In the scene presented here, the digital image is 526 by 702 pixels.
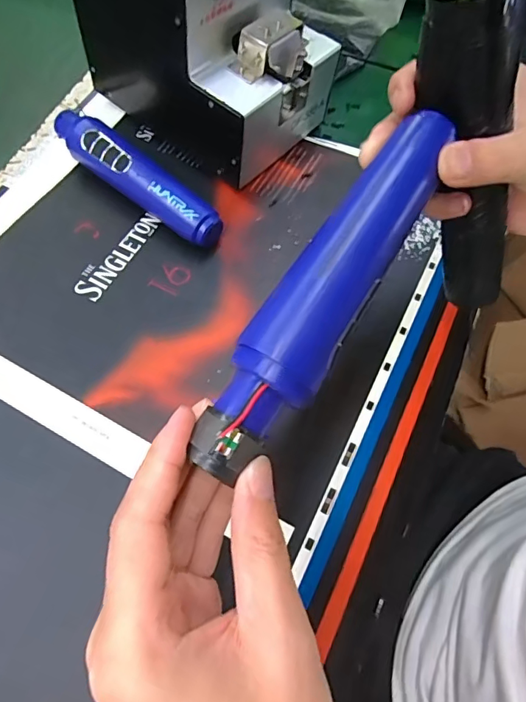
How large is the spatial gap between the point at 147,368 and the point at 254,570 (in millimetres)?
185

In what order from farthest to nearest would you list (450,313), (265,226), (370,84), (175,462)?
(370,84)
(265,226)
(450,313)
(175,462)

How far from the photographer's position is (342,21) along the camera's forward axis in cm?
44.6

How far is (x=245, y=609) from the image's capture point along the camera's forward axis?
0.172 meters

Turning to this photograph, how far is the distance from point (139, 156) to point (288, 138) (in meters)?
0.146

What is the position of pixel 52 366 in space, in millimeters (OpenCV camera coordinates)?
(-148, 10, 324)

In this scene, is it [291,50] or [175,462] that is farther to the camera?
[291,50]

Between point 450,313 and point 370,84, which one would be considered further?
point 370,84

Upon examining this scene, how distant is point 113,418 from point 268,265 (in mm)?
164

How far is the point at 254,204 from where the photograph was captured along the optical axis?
396 millimetres

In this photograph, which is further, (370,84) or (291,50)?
(370,84)

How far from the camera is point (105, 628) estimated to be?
0.152 meters

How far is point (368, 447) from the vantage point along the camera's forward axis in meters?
0.320

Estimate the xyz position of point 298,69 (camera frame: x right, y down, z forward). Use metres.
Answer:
(0.027, -0.220, 0.357)

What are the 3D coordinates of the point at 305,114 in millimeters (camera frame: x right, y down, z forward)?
(37, -207, 402)

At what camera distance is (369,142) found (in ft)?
0.766

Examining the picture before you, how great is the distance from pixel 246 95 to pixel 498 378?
0.912 metres

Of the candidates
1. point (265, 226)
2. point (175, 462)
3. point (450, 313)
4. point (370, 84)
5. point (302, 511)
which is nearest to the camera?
point (175, 462)

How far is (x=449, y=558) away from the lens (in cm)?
42.6

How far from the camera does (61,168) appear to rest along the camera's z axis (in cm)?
38.9

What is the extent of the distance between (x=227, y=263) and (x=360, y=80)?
0.278m

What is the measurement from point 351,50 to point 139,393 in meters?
0.400

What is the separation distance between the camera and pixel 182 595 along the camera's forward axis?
0.189m
